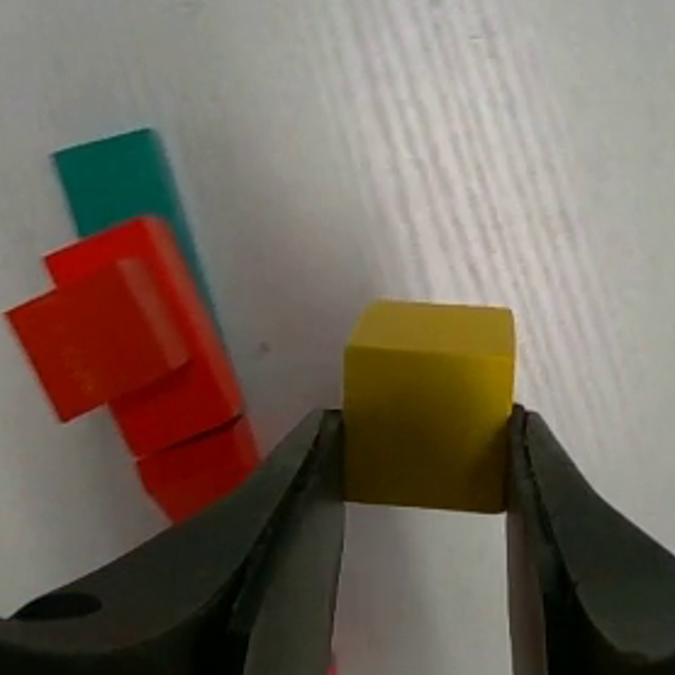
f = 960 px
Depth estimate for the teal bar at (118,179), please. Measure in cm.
Approx. 23.5 centimeters

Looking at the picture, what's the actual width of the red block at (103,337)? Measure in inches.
Approx. 1.1 inches

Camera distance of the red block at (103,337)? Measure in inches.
Approx. 7.4 inches

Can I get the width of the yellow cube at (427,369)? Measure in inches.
Approx. 0.9 inches

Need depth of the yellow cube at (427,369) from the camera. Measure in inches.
Approx. 5.4 inches

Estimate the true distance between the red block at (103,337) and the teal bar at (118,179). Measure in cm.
Approx. 6.2 centimeters

